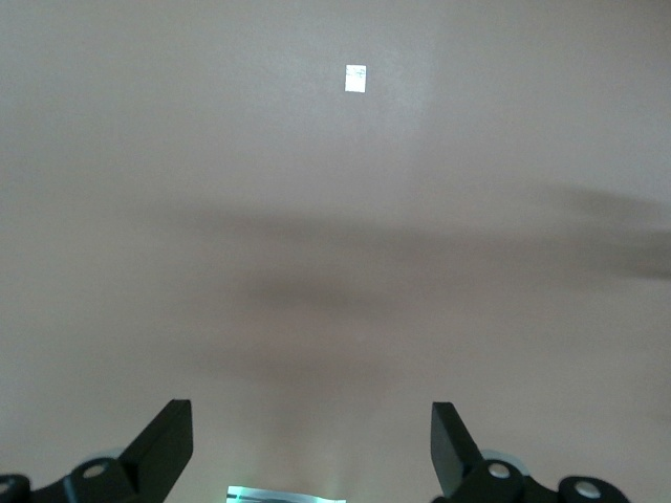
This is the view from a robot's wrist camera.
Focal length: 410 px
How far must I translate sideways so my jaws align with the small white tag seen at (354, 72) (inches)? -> 1.2 inches right to line up with the small white tag seen at (354, 72).
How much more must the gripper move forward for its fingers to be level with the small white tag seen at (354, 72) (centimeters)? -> About 35.2 centimeters.
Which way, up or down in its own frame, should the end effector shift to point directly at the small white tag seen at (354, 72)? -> In the gripper's frame, the vertical direction toward the small white tag seen at (354, 72) is up.
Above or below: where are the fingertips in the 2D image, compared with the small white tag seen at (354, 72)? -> The fingertips appear below the small white tag seen at (354, 72) in the 2D image.
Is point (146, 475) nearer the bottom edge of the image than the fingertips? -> Yes.
